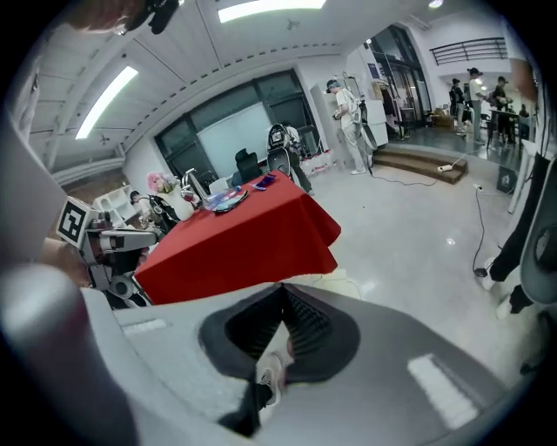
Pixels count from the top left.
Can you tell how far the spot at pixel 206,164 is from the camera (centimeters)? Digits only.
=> 268.0
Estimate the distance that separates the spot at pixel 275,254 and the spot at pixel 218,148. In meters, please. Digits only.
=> 3.137
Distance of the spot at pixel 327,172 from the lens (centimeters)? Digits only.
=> 273.3
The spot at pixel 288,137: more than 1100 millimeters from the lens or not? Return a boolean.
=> True
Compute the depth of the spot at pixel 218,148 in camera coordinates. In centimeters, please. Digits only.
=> 259.2
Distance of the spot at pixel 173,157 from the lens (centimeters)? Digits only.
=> 242.7
